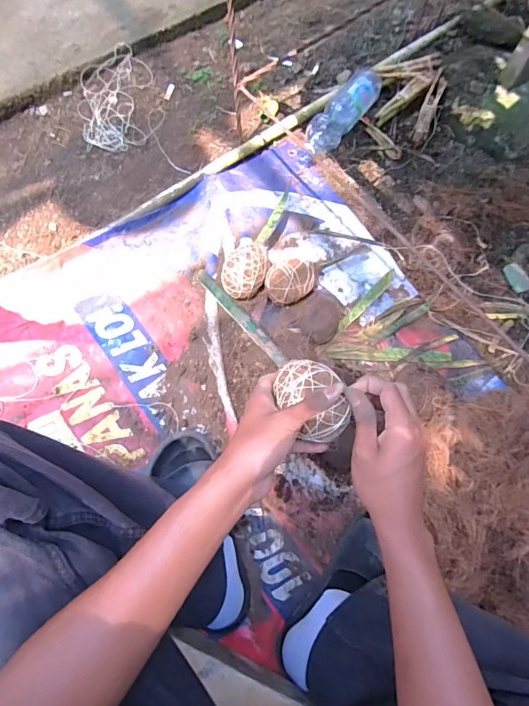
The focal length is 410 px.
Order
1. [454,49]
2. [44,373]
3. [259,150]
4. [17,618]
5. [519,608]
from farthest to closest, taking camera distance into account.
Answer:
1. [454,49]
2. [259,150]
3. [44,373]
4. [519,608]
5. [17,618]

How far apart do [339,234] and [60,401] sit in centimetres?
56.8

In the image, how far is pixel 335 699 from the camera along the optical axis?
0.438 meters

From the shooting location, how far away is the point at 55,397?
0.659m

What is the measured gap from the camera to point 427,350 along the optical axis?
0.669 m

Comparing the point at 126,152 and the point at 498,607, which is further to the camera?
the point at 126,152

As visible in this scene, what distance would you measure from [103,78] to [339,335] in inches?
29.68

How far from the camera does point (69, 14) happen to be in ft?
3.031

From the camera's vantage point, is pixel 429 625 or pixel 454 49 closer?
pixel 429 625

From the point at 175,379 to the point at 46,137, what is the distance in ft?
1.952

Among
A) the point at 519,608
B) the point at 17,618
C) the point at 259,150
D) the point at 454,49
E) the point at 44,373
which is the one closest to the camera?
the point at 17,618

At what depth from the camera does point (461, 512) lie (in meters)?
0.510

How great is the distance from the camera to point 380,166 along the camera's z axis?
823 mm

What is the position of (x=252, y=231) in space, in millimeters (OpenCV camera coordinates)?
(-23, -226, 765)

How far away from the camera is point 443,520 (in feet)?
1.620

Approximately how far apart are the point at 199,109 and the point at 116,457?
28.77 inches

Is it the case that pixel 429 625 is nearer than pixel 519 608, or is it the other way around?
pixel 429 625

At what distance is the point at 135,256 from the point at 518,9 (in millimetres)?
1080

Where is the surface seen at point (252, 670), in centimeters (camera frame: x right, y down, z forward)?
(-1.5, 39.9, 51.3)

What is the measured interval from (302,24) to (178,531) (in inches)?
45.50

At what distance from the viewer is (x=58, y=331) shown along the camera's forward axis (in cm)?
69.1

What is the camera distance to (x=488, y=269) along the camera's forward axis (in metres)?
0.737

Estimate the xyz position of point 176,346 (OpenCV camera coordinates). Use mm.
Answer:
(-147, -11, 684)
